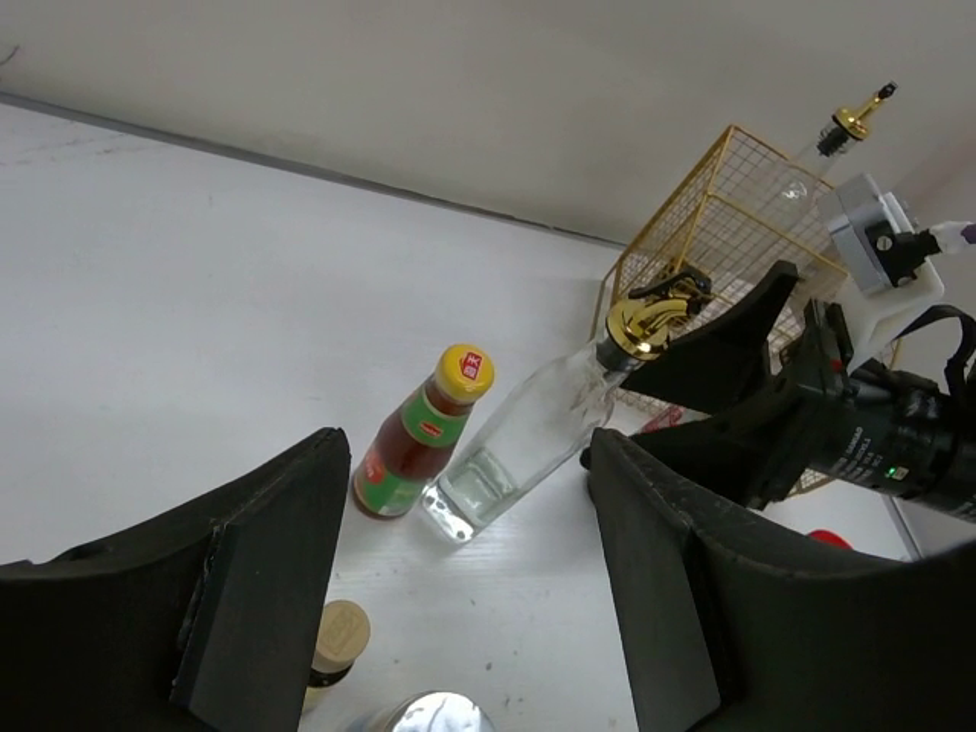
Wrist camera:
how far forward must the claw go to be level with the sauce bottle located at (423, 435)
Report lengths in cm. 12.2
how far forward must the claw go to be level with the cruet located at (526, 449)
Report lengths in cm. 12.2
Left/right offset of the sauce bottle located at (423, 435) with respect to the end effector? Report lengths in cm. left: 3.7
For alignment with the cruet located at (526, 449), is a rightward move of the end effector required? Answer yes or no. yes
